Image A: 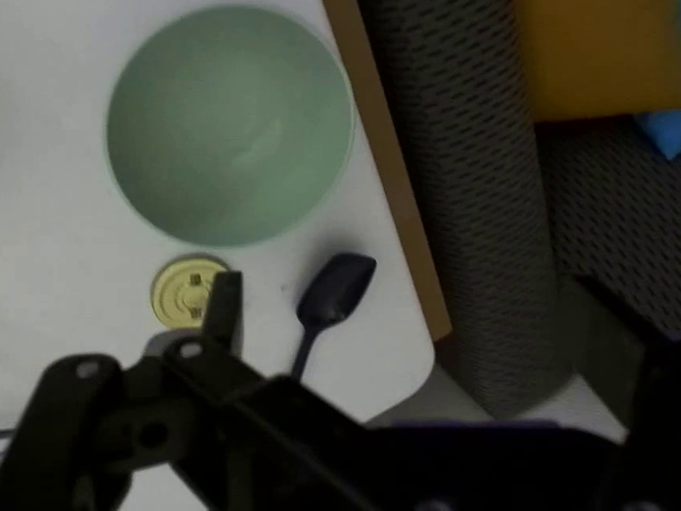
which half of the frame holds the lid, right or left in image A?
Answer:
Left.
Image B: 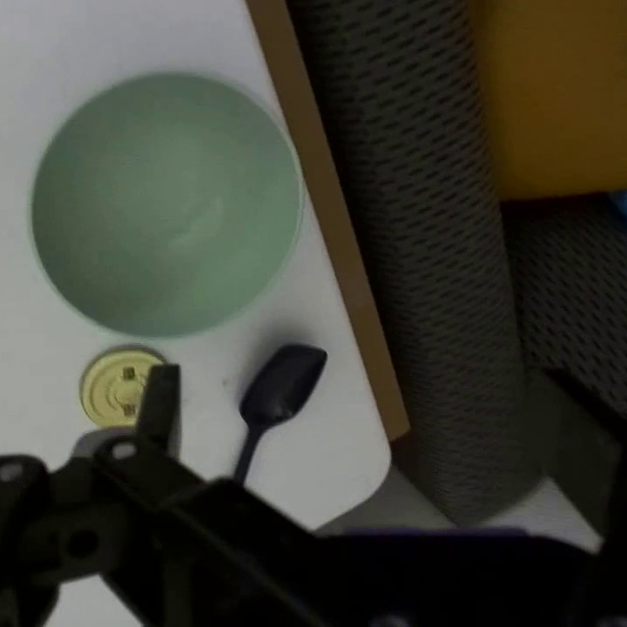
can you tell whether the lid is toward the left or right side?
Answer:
Left.
